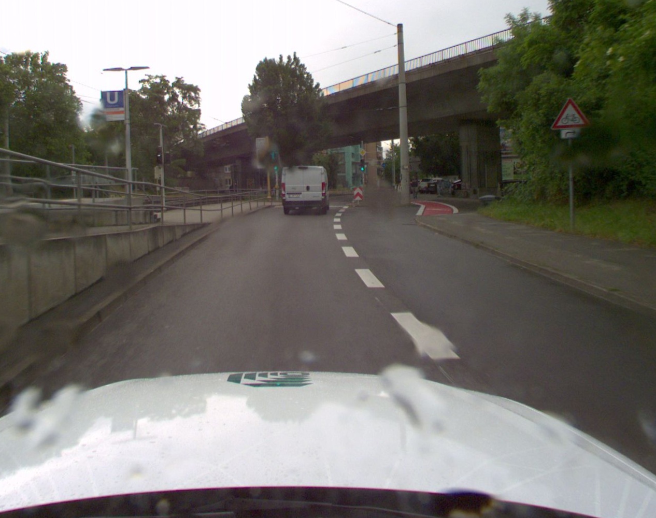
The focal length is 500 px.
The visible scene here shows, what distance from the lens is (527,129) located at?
52.4 ft

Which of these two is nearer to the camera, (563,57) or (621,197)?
(621,197)

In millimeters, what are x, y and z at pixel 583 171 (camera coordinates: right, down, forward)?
(6994, -2505, 14946)

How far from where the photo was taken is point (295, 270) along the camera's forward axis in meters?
8.78

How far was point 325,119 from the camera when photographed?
44909 mm

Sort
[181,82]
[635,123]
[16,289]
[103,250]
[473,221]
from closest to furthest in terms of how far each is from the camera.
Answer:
[16,289]
[103,250]
[635,123]
[473,221]
[181,82]

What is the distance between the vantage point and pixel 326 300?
22.0 ft

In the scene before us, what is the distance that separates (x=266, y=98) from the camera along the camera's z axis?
3835cm

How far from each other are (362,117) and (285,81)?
42.8ft

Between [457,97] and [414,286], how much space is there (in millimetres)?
35731

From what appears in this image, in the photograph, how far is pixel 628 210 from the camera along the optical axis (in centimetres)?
1309

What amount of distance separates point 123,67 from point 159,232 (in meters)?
6.82

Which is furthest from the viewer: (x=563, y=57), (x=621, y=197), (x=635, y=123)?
(x=563, y=57)

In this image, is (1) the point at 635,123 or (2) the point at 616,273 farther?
(1) the point at 635,123

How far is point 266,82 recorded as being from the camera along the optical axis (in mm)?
38400

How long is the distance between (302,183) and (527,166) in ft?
29.2

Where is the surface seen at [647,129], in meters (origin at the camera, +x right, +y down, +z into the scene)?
(6.71, -2.78, 11.44)

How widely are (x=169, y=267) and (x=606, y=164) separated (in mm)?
12378

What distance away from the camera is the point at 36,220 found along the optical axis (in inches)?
338

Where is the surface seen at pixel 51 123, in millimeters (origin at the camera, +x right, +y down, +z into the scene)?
(-25257, -11961, 41510)

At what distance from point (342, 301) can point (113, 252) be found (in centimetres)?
359

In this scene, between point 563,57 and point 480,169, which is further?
point 480,169

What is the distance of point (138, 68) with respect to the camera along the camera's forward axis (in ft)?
45.7
